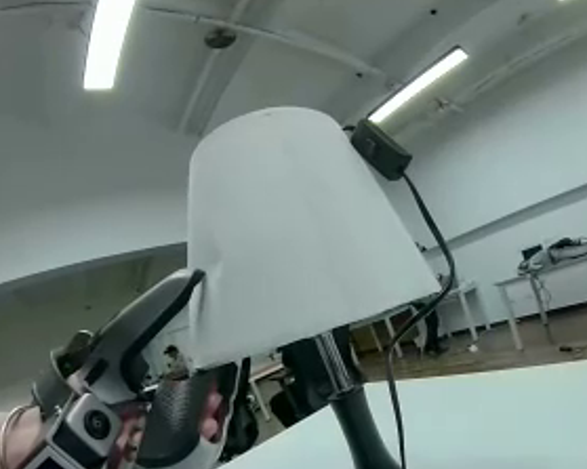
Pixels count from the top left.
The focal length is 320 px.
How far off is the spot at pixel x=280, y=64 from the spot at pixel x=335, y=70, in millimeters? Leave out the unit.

628

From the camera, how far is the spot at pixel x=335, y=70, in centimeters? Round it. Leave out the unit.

354

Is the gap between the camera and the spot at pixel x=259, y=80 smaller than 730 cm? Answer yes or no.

yes

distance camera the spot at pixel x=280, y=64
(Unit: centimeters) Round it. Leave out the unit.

329

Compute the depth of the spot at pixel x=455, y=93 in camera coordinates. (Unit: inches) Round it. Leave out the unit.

144

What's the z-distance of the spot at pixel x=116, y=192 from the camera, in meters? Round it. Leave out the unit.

3.20

